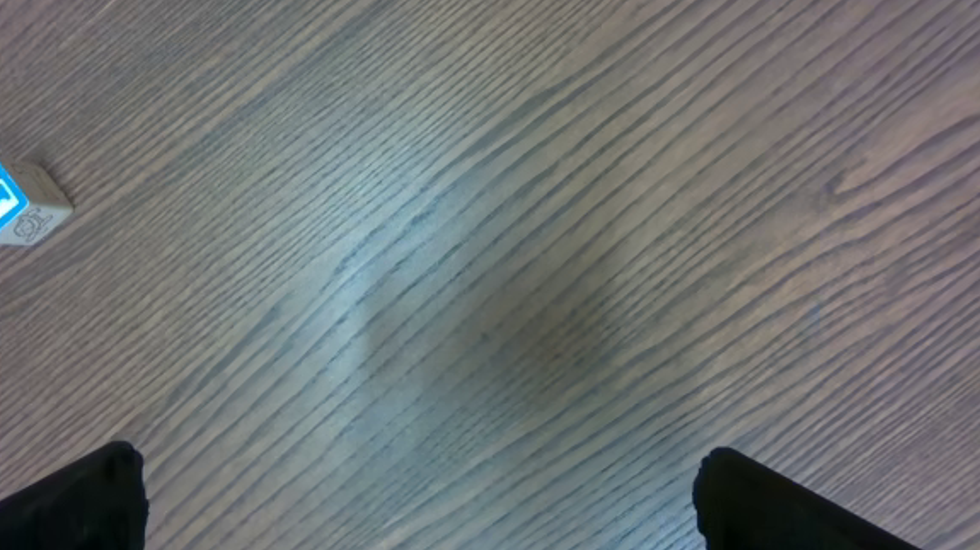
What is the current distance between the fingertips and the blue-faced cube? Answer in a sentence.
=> I'd put it at 10.0 in.
